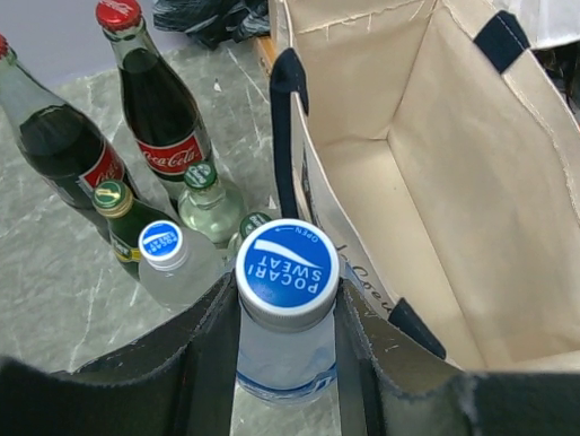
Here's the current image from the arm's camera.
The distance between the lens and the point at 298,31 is 14 inches.
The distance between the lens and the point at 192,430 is 3 inches.
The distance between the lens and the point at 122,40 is 12 inches.
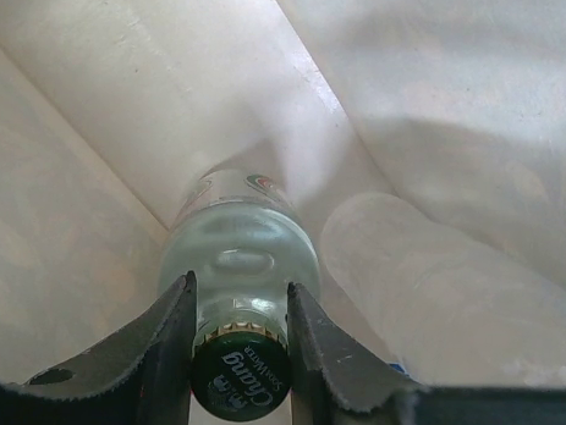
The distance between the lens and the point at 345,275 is 11 inches.
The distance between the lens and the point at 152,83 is 10 inches.
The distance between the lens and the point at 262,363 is 5 inches.
